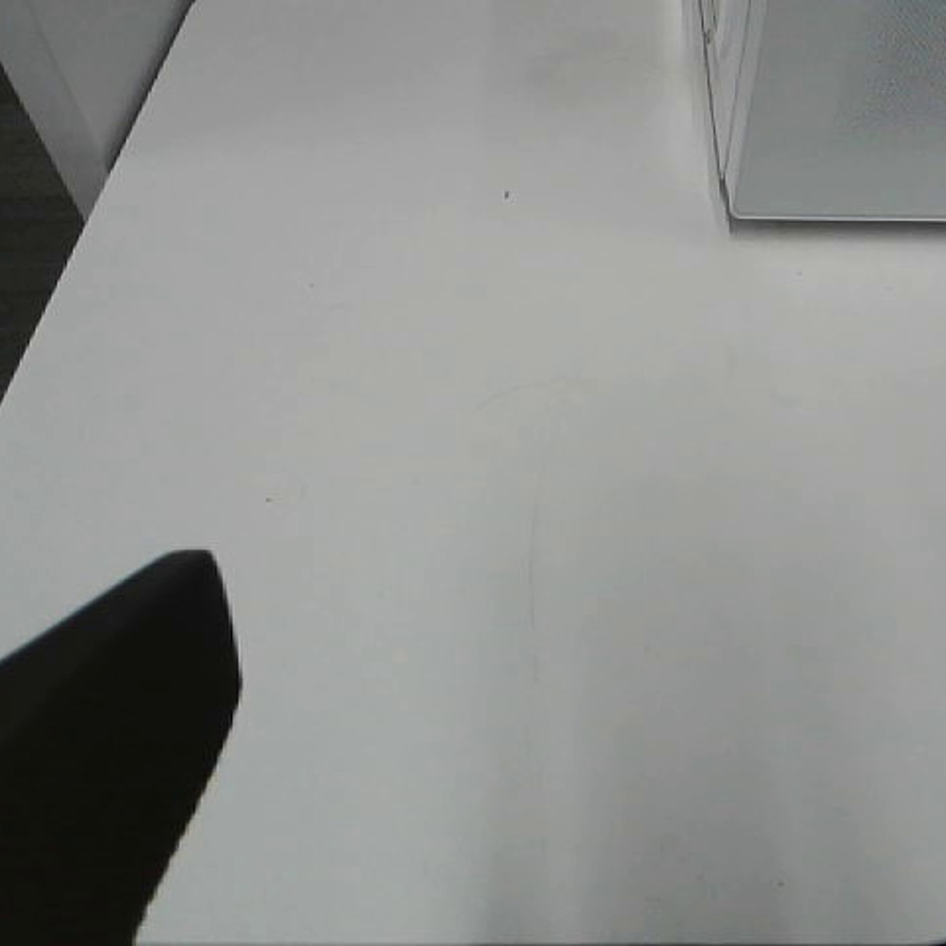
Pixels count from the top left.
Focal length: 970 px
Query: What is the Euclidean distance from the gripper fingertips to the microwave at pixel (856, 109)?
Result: about 415 mm
